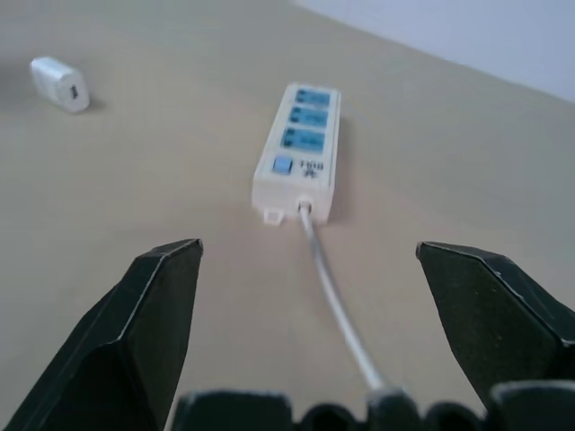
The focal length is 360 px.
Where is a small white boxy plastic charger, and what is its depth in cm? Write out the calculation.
Pixel: (60, 84)
Opposite edges: (51, 101), (69, 65)
Span in pixels = sqrt((69 - 51)^2 + (101 - 65)^2) = 40 px
Actual span ≈ 3.8 cm
Depth = focal length * actual span / span in pixels = 360 * 3.8 / 40 = 34.2 cm
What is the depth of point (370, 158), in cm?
35.2
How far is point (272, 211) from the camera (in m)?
0.28
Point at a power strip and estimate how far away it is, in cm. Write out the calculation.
Pixel: (294, 174)
Opposite edges: (264, 150), (335, 160)
Span in pixels = sqrt((335 - 264)^2 + (160 - 150)^2) = 72 px
Actual span ≈ 5.7 cm
Depth = focal length * actual span / span in pixels = 360 * 5.7 / 72 = 28.5 cm
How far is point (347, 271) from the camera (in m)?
0.25
